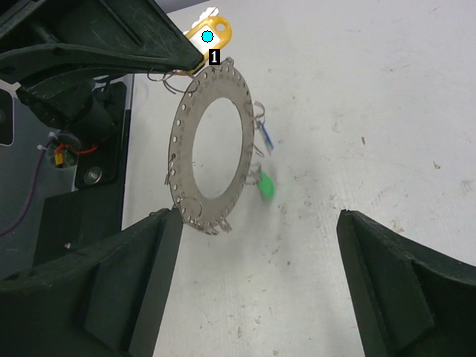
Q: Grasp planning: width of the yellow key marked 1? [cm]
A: 2.7 centimetres
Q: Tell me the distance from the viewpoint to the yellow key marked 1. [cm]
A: 20.4 centimetres
